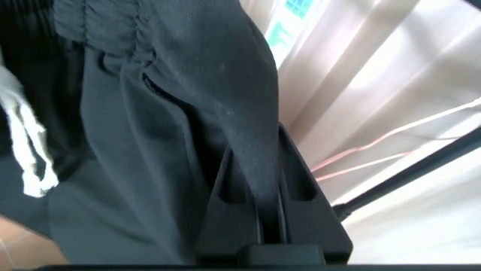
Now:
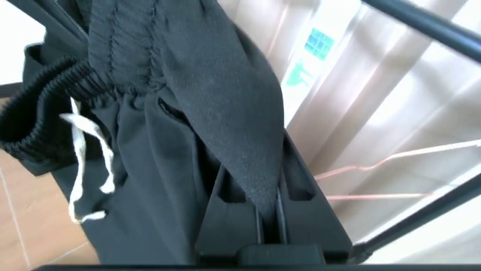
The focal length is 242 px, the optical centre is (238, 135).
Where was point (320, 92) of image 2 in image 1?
[303, 50]
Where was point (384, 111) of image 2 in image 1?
[369, 70]
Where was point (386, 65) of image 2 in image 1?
[374, 19]
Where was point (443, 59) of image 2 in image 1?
[435, 11]
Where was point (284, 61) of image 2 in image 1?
[265, 18]
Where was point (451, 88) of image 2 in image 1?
[439, 44]
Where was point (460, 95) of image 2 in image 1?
[447, 51]
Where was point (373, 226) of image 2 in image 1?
[354, 184]
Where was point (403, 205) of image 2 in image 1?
[384, 164]
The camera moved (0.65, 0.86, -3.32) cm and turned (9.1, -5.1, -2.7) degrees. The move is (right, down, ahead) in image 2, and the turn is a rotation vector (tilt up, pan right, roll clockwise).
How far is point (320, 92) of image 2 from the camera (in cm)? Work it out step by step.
In image 1: (303, 50)
Lens distortion: small
Corrected for the turn = (303, 50) rotated by (-9.1, 5.1, 2.7) degrees = (327, 93)
Shift in x = 327 − 320 = 7 px, too small to triangulate
Estimated depth ≈ 65.4 cm
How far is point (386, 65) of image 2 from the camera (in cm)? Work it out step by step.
In image 1: (374, 19)
Lens distortion: small
Corrected for the turn = (374, 19) rotated by (-9.1, 5.1, 2.7) degrees = (399, 65)
Shift in x = 399 − 386 = 13 px
Pixels from centre = 399 − 238 = 161 px
Depth = (focal length × move right − pixels from centre × move ahead) / shift = (242 × 0.65 − 161 × (-3.32)) / 13 = (157.3 − (-534.52)) / 13 = 691.82 / 13 = 53.2 cm
